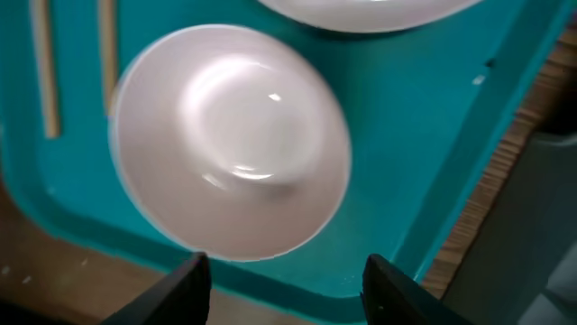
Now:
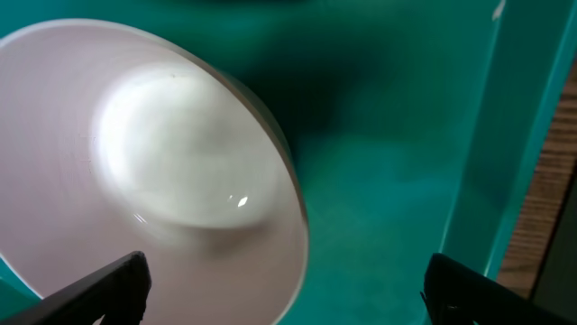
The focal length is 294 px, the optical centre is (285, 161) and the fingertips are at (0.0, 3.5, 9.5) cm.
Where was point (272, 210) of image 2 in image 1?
[298, 182]
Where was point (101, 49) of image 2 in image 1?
[225, 42]
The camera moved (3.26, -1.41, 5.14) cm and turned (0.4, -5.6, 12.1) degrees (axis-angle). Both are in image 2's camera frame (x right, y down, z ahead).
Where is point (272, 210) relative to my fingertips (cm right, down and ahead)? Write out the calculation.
In image 1: (298, 182)
Lens distortion: small
Corrected for the turn = (298, 182) rotated by (-0.4, 5.6, -12.1) degrees = (331, 178)
Parallax in x = 331 − 272 = 59 px
Pixels from centre = 331 − 285 = 46 px
Depth = (focal length × move right − pixels from centre × move ahead) ÷ parallax = (294 × 3.26 − 46 × 5.14) ÷ 59 = (958.44 − 236.44) ÷ 59 = 722 ÷ 59 = 12.2 cm
Right of the camera = (x − centre x) × depth ÷ focal length = (272 − 285) × 12.2 ÷ 294 = -0.5 cm
Down from the camera = (y − centre y) × depth ÷ focal length = (210 − 161) × 12.2 ÷ 294 = 2.0 cm
From the fingertips = (right, down, depth) − fingertips = (-0.5, 2.0, 12.2) − (0.0, 3.5, 9.5) = (-0.5, -1.5, 2.7) cm
Between the fingers? no
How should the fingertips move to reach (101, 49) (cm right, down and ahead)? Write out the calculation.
In image 1: (225, 42)
Lens distortion: small
Corrected for the turn = (225, 42) rotated by (-0.4, 5.6, -12.1) degrees = (232, 58)
Parallax in x = 232 − 101 = 131 px
Pixels from centre = 232 − 285 = -53 px
Depth = (focal length × move right − pixels from centre × move ahead) ÷ parallax = (294 × 3.26 − (-53) × 5.14) ÷ 131 = (958.44 − (-272.42)) ÷ 131 = 1230.86 ÷ 131 = 9.4 cm
Right of the camera = (x − centre x) × depth ÷ focal length = (101 − 285) × 9.4 ÷ 294 = -5.9 cm
Down from the camera = (y − centre y) × depth ÷ focal length = (49 − 161) × 9.4 ÷ 294 = -3.6 cm
From the fingertips = (right, down, depth) − fingertips = (-5.9, -3.6, 9.4) − (0.0, 3.5, 9.5) = (-5.9, -7.1, -0.1) cm
Between the fingers? no
